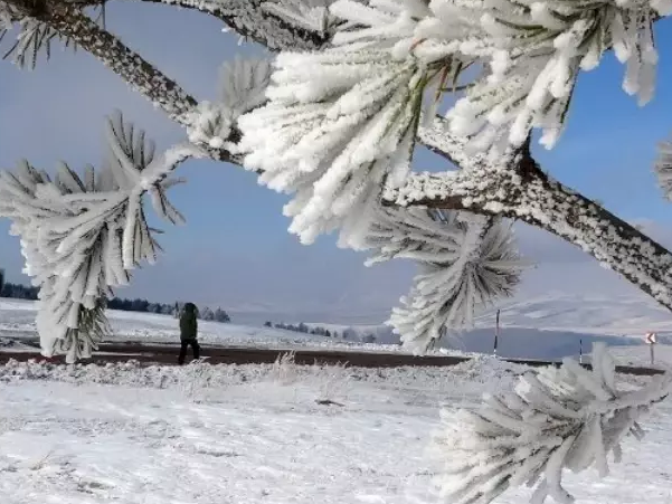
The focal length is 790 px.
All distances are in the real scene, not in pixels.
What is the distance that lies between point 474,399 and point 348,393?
251 centimetres

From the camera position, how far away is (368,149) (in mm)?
731

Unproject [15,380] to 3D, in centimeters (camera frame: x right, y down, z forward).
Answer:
(-440, 177, 1032)

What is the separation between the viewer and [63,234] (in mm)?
1555

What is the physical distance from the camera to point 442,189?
3.75ft

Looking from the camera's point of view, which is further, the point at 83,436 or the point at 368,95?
the point at 83,436

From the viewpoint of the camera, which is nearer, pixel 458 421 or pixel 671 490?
pixel 458 421

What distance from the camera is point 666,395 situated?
4.16ft

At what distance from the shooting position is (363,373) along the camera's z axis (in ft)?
50.8

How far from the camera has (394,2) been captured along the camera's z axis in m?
0.72

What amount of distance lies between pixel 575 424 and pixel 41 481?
502 centimetres

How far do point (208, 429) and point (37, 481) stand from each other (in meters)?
2.81

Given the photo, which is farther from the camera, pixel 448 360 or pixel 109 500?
pixel 448 360

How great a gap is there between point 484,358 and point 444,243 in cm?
2117

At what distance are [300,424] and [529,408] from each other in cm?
771

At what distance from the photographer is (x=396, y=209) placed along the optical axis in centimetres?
192

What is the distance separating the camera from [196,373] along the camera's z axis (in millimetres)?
12444

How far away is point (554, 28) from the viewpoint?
0.74 metres

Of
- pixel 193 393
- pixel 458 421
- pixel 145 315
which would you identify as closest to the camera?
pixel 458 421

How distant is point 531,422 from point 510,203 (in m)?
0.34

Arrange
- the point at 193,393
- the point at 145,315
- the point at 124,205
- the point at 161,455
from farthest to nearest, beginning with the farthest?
the point at 145,315 → the point at 193,393 → the point at 161,455 → the point at 124,205

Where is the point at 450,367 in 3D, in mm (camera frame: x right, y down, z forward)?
(2759, 2856, 19976)

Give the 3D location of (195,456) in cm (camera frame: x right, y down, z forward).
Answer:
(-123, 179, 676)
